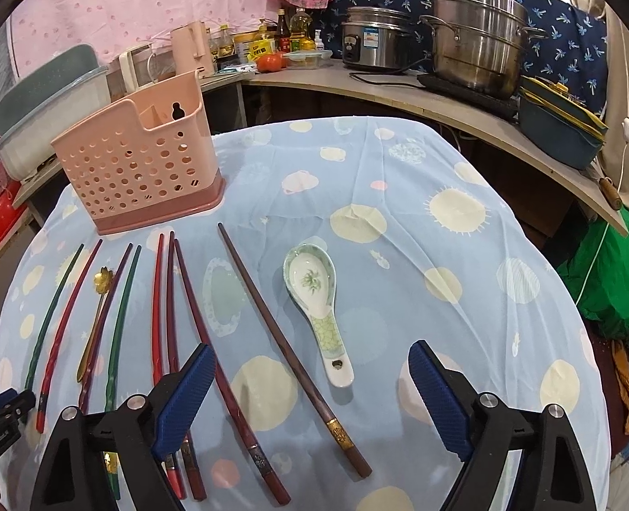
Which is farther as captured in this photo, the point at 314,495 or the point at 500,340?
the point at 500,340

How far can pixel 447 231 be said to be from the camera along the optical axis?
22.9 centimetres

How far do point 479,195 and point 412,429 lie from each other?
25.1cm

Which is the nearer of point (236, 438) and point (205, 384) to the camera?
point (205, 384)

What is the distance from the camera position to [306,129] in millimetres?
381

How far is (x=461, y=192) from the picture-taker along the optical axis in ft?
0.861

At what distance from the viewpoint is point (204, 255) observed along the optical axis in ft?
0.745

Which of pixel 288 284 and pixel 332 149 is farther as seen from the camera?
pixel 332 149

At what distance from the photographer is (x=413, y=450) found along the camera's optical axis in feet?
0.378

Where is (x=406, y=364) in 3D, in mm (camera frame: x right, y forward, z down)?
(58, 152, 68)

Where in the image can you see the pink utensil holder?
[138,166]

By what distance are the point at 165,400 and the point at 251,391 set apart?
8.9cm

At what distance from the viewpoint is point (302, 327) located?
0.176 meters

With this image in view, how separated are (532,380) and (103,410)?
31.5 cm

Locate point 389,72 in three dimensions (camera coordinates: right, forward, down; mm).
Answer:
(257, 749, -642)

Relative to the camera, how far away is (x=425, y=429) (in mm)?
123

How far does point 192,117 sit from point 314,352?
22.5cm

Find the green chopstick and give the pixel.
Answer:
[121,317]

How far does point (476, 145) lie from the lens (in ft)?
1.620
